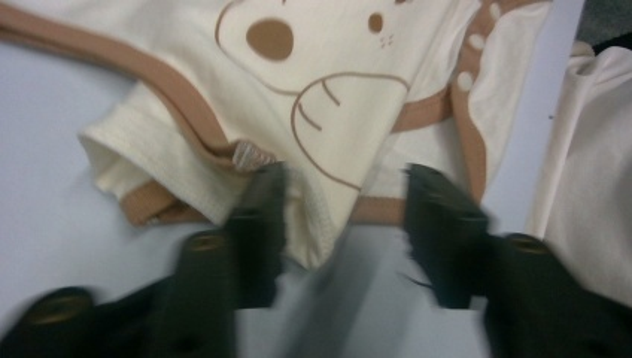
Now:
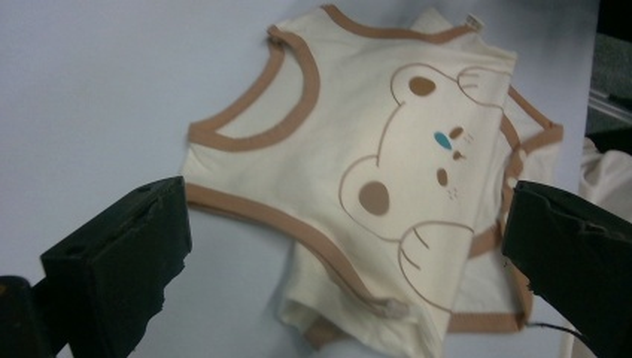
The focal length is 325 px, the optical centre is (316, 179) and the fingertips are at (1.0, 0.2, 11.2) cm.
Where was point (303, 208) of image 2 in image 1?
[159, 38]
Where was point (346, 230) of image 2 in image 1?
[217, 70]
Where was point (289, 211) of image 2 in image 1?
[140, 43]
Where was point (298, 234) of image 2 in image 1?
[142, 70]
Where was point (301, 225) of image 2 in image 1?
[150, 60]
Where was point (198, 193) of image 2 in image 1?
[16, 18]
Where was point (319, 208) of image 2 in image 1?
[182, 39]
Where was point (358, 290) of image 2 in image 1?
[205, 137]
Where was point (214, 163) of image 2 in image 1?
out of view
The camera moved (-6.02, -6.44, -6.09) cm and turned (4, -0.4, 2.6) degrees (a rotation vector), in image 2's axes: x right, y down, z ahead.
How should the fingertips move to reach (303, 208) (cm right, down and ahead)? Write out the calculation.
Match in image 1: (159, 38)
Lens distortion: small
Corrected for the turn = (159, 38) rotated by (-4, 0.4, -2.6) degrees = (160, 72)
Disparity in x = 160 - 303 = -143 px
Pixels from centre = 160 - 316 = -156 px
Depth = (focal length * move right - pixels from centre * move ahead) / disparity = (325 * (-6.02) - (-156) * (-6.09)) / (-143) = (-1956.5 - 950.04) / (-143) = -2906.54 / (-143) = 20.3 cm
Right of the camera = (x - centre x) * depth / focal length = (303 - 316) * 20.3 / 325 = -0.8 cm
Down from the camera = (y - centre y) * depth / focal length = (208 - 179) * 20.3 / 325 = 1.8 cm
Offset = (right, down, depth) - fingertips = (-0.8, 1.8, 20.3) - (1.0, 0.2, 11.2) = (-1.8, 1.6, 9.1) cm
Is that point where the fingertips would close? no
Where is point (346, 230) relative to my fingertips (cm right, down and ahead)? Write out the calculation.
Match in image 1: (217, 70)
Lens distortion: small
Corrected for the turn = (217, 70) rotated by (-4, 0.4, -2.6) degrees = (217, 99)
Disparity in y = 99 - 230 = -131 px
Pixels from centre = 99 - 179 = -80 px
Depth = (focal length * move down - pixels from centre * move ahead) / disparity = (325 * (-6.44) - (-80) * (-6.09)) / (-131) = (-2093 - 487.2) / (-131) = -2580.2 / (-131) = 19.7 cm
Right of the camera = (x - centre x) * depth / focal length = (346 - 316) * 19.7 / 325 = 1.8 cm
Down from the camera = (y - centre y) * depth / focal length = (230 - 179) * 19.7 / 325 = 3.1 cm
Offset = (right, down, depth) - fingertips = (1.8, 3.1, 19.7) - (1.0, 0.2, 11.2) = (0.8, 2.9, 8.5) cm
Is that point where the fingertips would close? no
